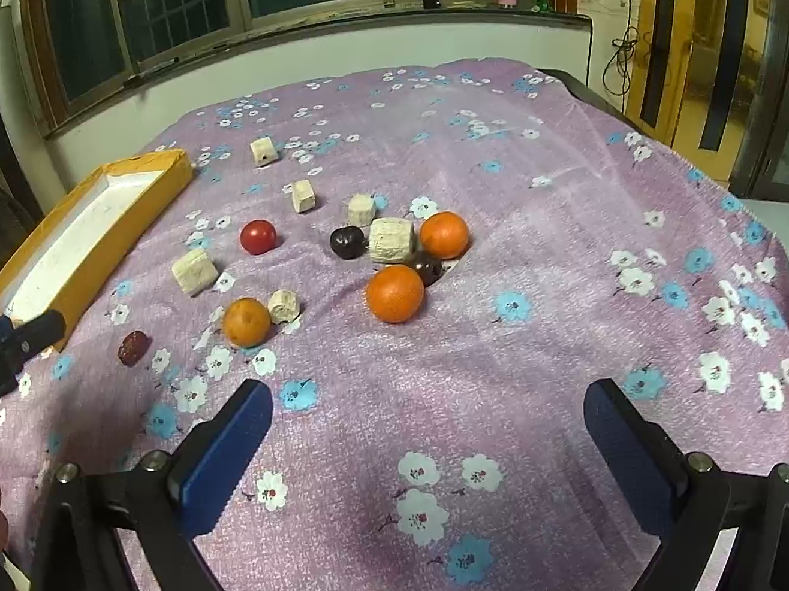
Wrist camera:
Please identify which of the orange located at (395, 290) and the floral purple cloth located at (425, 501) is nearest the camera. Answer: The floral purple cloth
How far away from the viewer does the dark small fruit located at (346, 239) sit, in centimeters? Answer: 26.0 centimeters
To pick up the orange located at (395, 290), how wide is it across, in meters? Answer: 0.035 meters
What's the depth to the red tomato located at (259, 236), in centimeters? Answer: 26.7 centimeters
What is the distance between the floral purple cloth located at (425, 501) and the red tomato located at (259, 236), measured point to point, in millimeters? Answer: 223 millimeters
